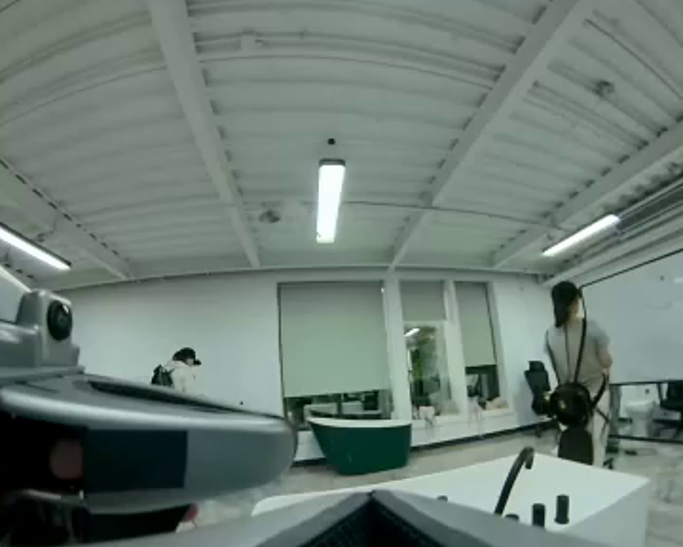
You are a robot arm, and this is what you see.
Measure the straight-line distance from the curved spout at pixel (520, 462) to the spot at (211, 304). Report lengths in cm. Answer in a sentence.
A straight line from the curved spout at pixel (520, 462) to the spot at (211, 304) would be 388.2cm long.
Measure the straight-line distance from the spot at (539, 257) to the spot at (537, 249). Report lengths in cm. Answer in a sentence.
A straight line from the spot at (539, 257) to the spot at (537, 249) would be 28.9cm long.
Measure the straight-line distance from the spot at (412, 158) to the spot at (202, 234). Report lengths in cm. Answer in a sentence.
A straight line from the spot at (412, 158) to the spot at (202, 234) would be 238.4cm long.
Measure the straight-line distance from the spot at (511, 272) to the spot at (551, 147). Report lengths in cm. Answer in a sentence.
A straight line from the spot at (511, 272) to the spot at (551, 147) would be 280.5cm long.
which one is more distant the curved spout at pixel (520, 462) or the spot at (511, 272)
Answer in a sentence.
Of the curved spout at pixel (520, 462) and the spot at (511, 272), the more distant from the viewpoint is the spot at (511, 272).
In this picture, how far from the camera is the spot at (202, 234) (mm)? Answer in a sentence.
The distance between the lens and the spot at (202, 234) is 3256mm.
